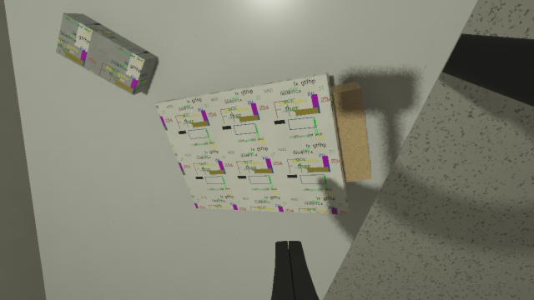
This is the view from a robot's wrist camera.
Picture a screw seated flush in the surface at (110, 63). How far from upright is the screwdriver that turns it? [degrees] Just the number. 0
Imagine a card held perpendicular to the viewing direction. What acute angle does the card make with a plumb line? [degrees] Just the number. 64
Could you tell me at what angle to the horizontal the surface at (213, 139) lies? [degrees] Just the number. 14
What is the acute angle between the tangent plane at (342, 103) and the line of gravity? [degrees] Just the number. 90
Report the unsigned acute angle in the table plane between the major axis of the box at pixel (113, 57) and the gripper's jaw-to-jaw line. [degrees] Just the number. 30
